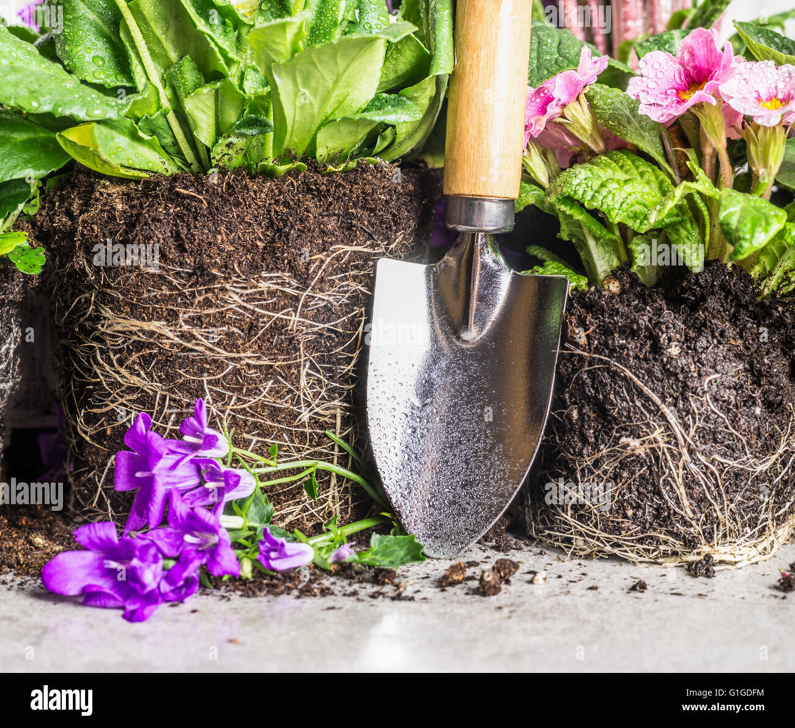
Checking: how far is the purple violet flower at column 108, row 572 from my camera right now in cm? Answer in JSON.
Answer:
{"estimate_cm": 40.7}
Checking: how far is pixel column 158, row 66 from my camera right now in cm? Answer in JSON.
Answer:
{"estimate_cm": 44.4}
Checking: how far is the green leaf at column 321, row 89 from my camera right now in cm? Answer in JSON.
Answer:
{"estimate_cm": 42.8}
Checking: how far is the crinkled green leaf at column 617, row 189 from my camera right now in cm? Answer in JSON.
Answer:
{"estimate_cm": 44.5}
